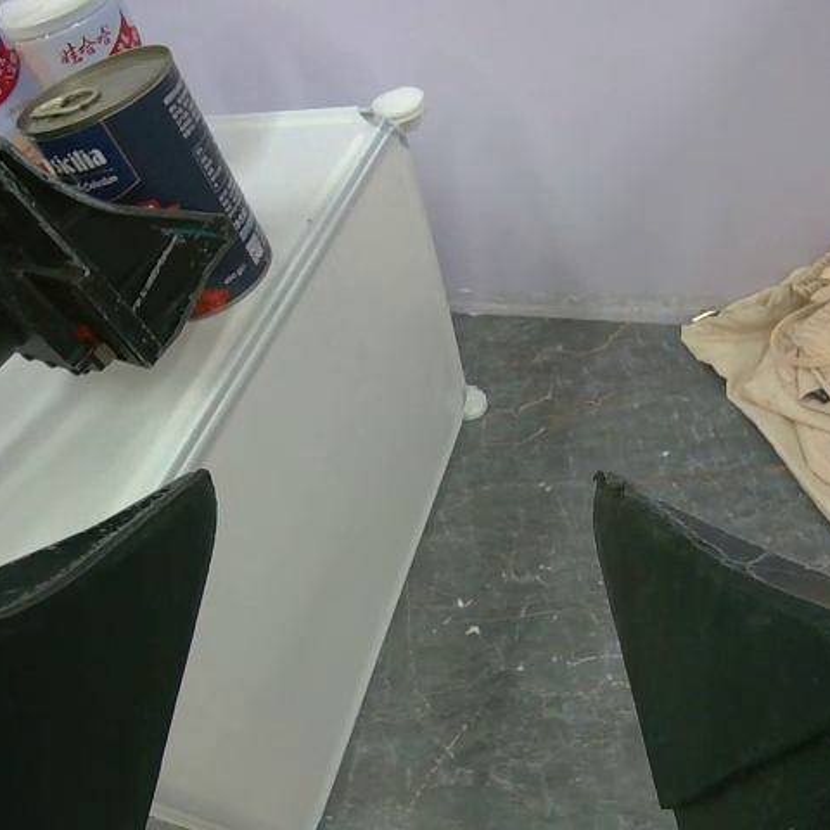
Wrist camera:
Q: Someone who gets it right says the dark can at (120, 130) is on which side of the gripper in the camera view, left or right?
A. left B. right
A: A. left
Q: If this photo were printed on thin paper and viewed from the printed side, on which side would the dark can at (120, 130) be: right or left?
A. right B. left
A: B. left
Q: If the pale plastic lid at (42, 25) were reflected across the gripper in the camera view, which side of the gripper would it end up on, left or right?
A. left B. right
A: B. right
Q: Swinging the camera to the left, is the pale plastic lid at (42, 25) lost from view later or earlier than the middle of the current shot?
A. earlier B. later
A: B. later
